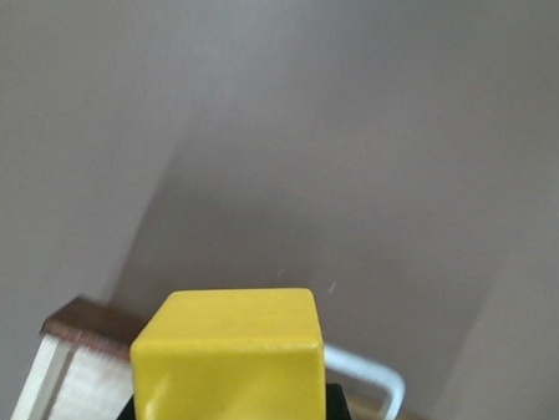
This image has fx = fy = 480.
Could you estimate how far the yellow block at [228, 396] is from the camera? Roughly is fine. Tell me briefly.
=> From where the picture was taken, the yellow block at [228, 396] is about 118 mm away.
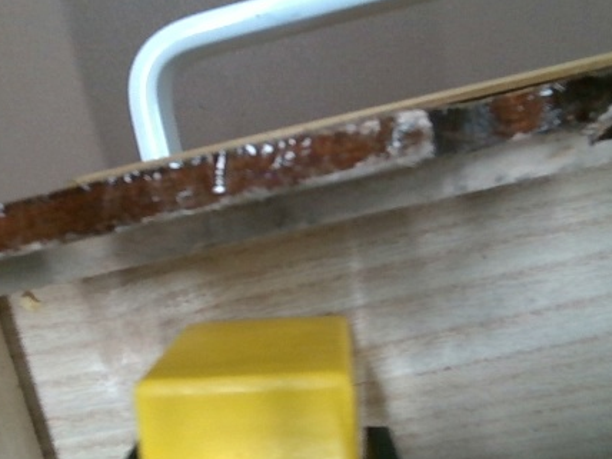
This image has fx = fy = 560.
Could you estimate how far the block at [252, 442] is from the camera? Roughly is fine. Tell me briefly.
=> From where the picture was taken, the block at [252, 442] is about 121 mm away.
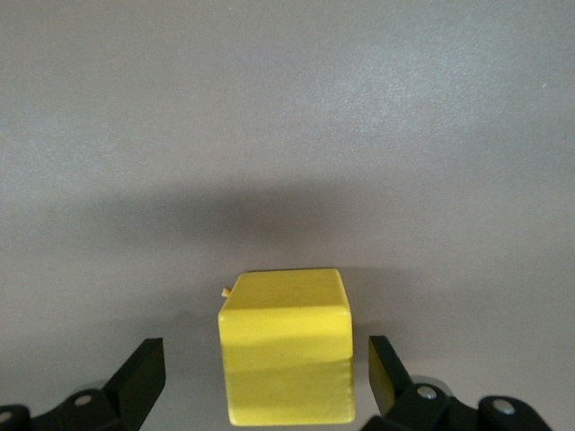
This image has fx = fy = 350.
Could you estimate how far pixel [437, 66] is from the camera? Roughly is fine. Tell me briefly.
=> From where the picture was taken, pixel [437, 66] is about 145 mm away.
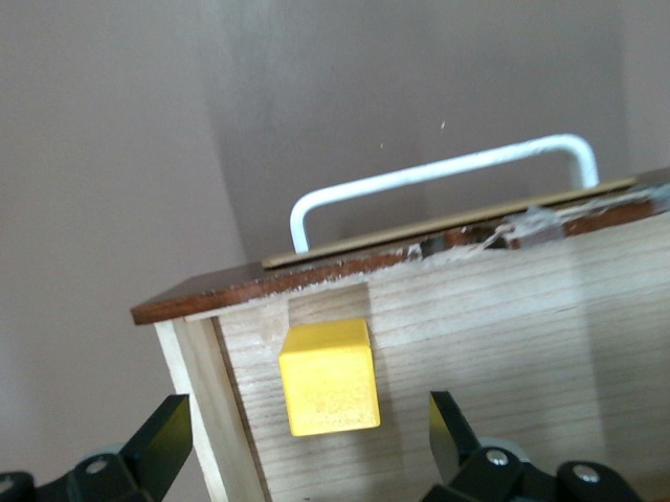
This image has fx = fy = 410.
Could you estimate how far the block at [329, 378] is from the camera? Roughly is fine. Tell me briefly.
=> From where the picture was taken, the block at [329, 378] is about 215 mm away.
